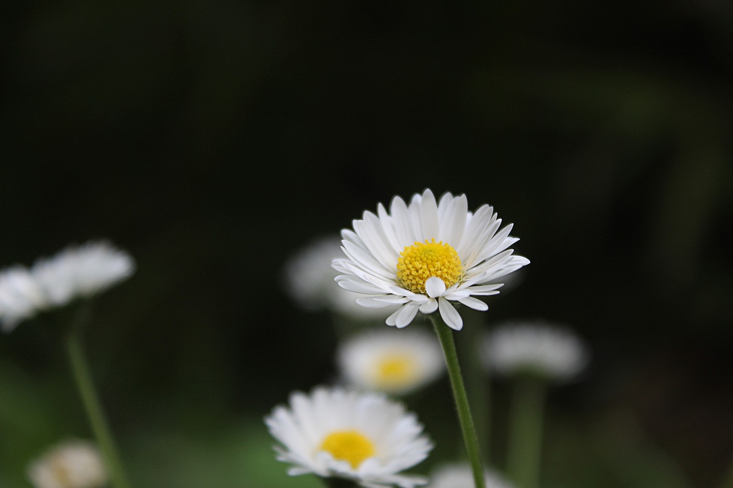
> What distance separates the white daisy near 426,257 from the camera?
11.4 cm
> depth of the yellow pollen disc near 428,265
11.3 cm
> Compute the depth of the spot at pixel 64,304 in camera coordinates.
13.8 cm
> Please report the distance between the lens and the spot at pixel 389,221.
11.6 cm
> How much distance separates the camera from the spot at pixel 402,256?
11.5 cm
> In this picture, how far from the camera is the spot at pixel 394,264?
11.7 cm
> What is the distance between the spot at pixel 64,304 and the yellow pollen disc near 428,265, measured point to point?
5.8 cm
